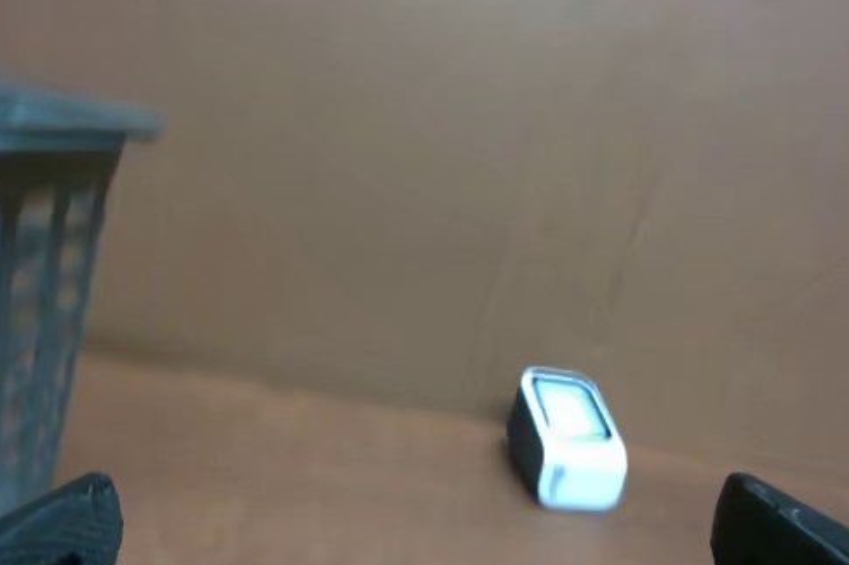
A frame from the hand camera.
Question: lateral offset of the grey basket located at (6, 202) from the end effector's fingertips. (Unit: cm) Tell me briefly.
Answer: 14.5 cm left, approximately.

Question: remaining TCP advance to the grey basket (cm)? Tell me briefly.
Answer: Estimated 12.7 cm.

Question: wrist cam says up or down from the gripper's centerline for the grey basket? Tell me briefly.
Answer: Shift up.

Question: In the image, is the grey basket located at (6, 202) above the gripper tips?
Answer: Yes.

